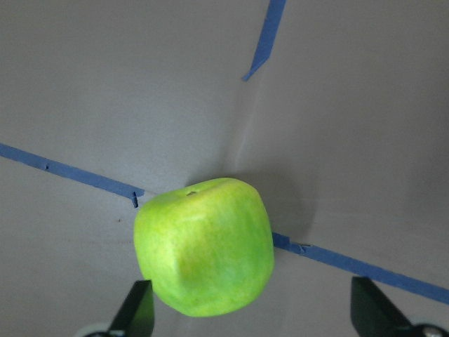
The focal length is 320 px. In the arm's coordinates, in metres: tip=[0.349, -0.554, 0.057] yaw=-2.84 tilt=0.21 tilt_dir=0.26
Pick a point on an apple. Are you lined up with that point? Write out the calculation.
Apple: at (203, 239)
Where the gripper would land: (251, 284)
Offset right in the image ~ -0.021 m
Offset up in the image ~ 0.026 m
Image right, in the arm's axes = (cos(yaw), sin(yaw)) = (cos(-2.84), sin(-2.84)) = (-0.955, -0.297)
Image up, in the arm's axes = (-sin(yaw), cos(yaw)) = (0.297, -0.955)
Move = offset right * image right + offset up * image up = -0.021 * (-0.955, -0.297) + 0.026 * (0.297, -0.955) = (0.028, -0.019) m
Goal = tip + move = (0.349, -0.554) + (0.028, -0.019) = (0.377, -0.573) m
Distance to move = sqrt(0.028**2 + (-0.019)**2) = 0.034 m
Lined up (within 0.02 m)? 0.034 >= 0.02, so no
